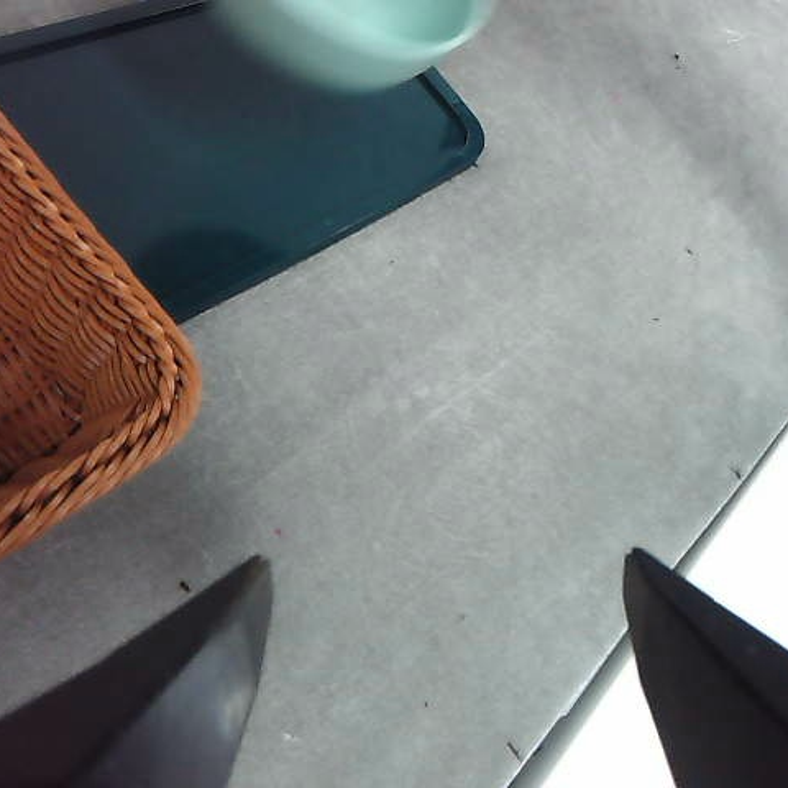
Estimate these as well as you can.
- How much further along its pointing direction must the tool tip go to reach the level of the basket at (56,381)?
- 17.6 cm
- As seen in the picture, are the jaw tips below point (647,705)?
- no
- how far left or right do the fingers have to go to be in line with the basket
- left by 15.8 cm
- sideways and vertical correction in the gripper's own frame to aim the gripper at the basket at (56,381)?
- left by 15.8 cm, down by 2.9 cm
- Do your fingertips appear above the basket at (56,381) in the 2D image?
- no
